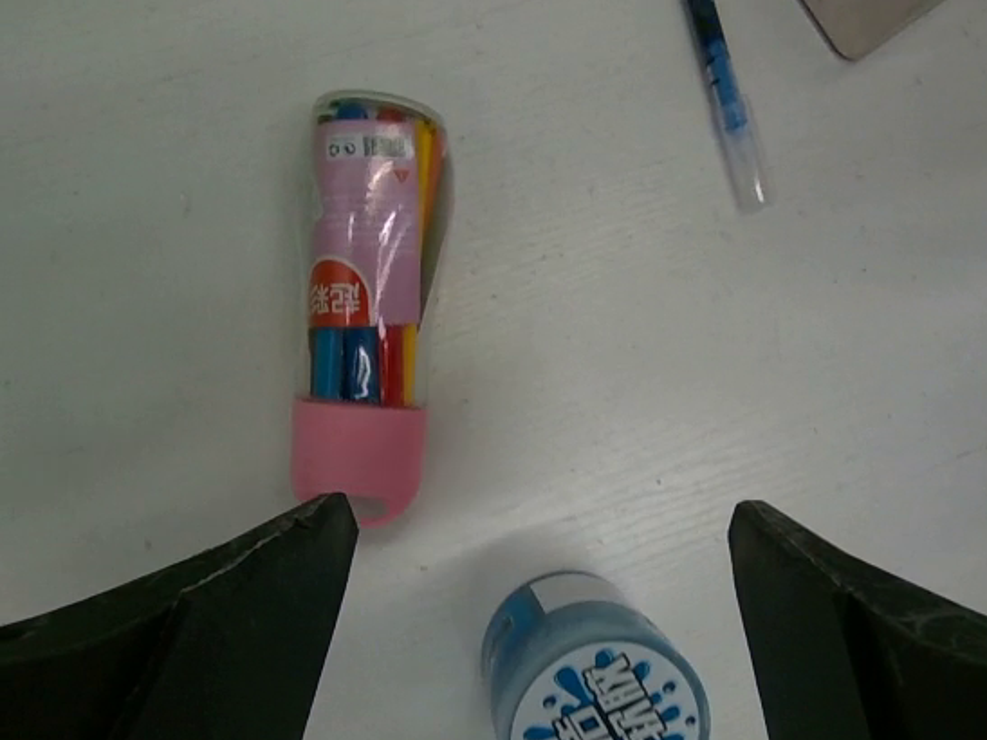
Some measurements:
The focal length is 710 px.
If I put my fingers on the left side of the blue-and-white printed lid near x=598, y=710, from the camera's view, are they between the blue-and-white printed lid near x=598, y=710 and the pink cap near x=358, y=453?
yes
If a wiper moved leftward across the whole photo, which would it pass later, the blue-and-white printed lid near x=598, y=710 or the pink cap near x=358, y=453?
the pink cap
